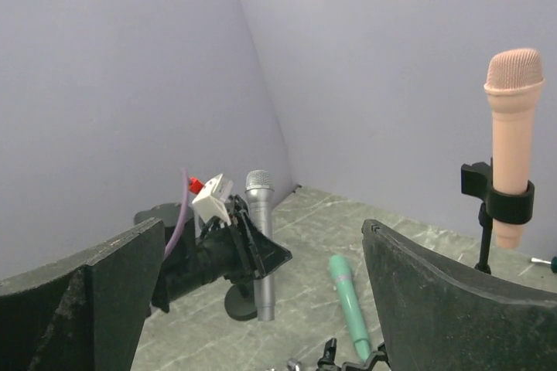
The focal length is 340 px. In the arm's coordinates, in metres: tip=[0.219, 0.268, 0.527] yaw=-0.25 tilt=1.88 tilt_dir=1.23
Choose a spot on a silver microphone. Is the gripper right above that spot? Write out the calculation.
Silver microphone: at (260, 206)
Where the gripper would land: below the picture
Error right in the picture: about -0.078 m
Error up in the picture: about 0.318 m
Picture right, in the arm's axes = (cos(yaw), sin(yaw)) = (cos(-0.25), sin(-0.25)) = (0.969, -0.247)
Picture up, in the arm's axes = (-sin(yaw), cos(yaw)) = (0.247, 0.969)
Move = error right * picture right + error up * picture up = -0.078 * (0.969, -0.247) + 0.318 * (0.247, 0.969) = (0.003, 0.327) m
New position = tip + move = (0.219, 0.268) + (0.003, 0.327) = (0.222, 0.595) m
Length of the move = sqrt(0.003^2 + 0.327^2) = 0.327 m
Lined up (within 0.02 m)? 0.327 >= 0.02, so no
